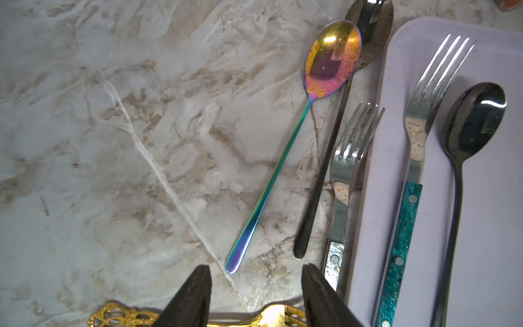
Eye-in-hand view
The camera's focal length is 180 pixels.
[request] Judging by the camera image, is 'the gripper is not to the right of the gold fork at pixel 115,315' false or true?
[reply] false
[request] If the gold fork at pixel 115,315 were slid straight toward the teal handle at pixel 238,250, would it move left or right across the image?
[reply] right
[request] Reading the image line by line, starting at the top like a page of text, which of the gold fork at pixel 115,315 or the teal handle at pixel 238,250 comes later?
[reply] the gold fork
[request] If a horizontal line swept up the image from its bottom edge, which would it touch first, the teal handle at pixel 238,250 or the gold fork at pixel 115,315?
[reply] the gold fork
